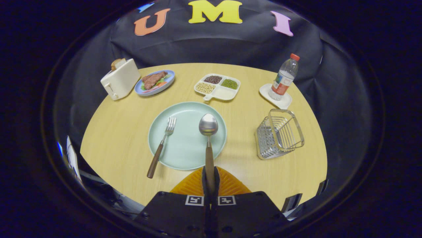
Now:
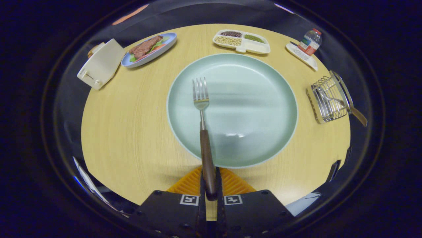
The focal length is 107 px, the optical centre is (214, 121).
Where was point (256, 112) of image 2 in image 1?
[196, 142]
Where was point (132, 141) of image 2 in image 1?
[127, 142]
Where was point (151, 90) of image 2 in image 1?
[147, 116]
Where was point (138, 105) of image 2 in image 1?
[137, 122]
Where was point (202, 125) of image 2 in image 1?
[161, 142]
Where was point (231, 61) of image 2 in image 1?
[194, 108]
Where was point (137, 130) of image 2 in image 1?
[132, 136]
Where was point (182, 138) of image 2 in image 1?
[151, 146]
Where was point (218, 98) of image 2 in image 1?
[177, 130]
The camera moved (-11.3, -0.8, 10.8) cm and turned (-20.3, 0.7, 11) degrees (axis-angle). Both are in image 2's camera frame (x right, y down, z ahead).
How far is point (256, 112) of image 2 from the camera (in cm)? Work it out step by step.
Match in image 1: (196, 142)
Lens distortion: small
With the camera's turn undone = (196, 142) rotated by (20.3, -0.7, -11) degrees = (196, 107)
Disparity in x = 196 − 256 = -60 px
Pixels from centre = 196 − 214 = -18 px
Depth = (focal length × move right − pixels from centre × move ahead) / disparity = (107 × (-11.3) − (-18) × 10.8) / (-60) = (-1209.1 − (-194.4)) / (-60) = -1014.7 / (-60) = 16.9 cm
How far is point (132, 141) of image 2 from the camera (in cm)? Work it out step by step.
Match in image 1: (127, 142)
Lens distortion: too large to triangulate
Estimated depth ≈ 16.0 cm
